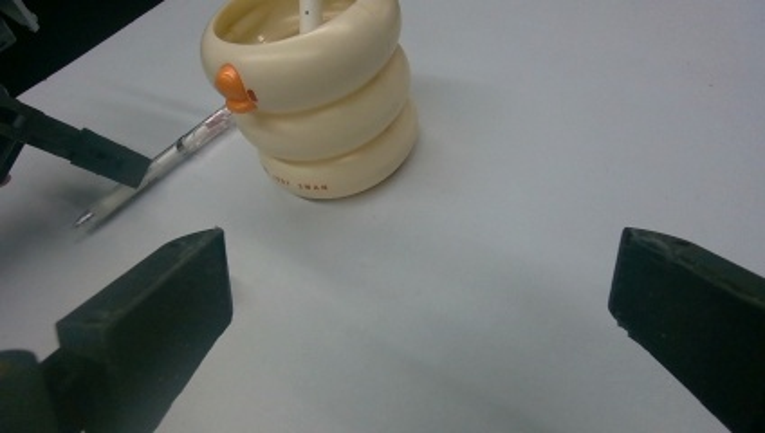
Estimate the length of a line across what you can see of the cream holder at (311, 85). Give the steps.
True span ≈ 9.0 cm
Edge pixels: (226, 99), (408, 99)
Span in the image = 408 − 226 = 182 px
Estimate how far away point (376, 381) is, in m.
0.169
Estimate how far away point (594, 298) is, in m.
0.171
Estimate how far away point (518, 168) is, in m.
0.223
